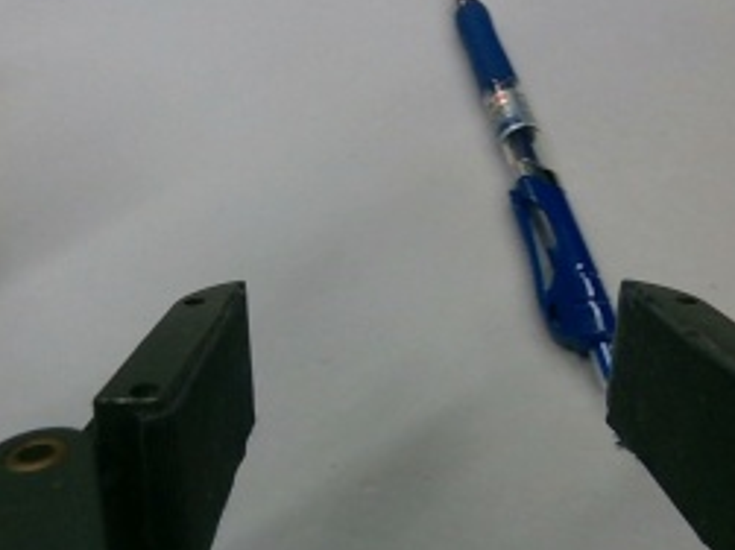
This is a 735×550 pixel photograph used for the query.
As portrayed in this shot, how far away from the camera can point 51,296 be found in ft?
0.566

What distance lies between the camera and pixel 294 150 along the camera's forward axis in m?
0.194

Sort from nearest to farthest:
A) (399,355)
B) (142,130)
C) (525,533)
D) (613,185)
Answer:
(525,533)
(399,355)
(613,185)
(142,130)

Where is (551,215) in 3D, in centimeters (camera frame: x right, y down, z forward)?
(4.8, -1.6, 16.5)

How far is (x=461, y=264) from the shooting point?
0.553 feet

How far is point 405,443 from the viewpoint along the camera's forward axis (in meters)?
0.144

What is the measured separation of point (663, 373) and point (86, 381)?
0.132m

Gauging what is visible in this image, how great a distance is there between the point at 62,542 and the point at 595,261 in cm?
14.3

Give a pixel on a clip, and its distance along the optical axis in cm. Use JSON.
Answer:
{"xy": [537, 206], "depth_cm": 16.8}

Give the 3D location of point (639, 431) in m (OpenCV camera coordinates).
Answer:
(0.041, 0.023, 0.093)

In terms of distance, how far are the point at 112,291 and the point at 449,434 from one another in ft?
0.318

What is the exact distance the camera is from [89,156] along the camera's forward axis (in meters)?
0.200

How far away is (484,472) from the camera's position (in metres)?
0.139

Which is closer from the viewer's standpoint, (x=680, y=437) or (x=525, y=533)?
(x=680, y=437)

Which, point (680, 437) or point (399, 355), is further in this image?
point (399, 355)

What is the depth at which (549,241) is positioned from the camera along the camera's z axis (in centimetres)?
16.3

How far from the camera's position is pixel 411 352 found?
156 mm

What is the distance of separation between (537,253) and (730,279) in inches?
1.95
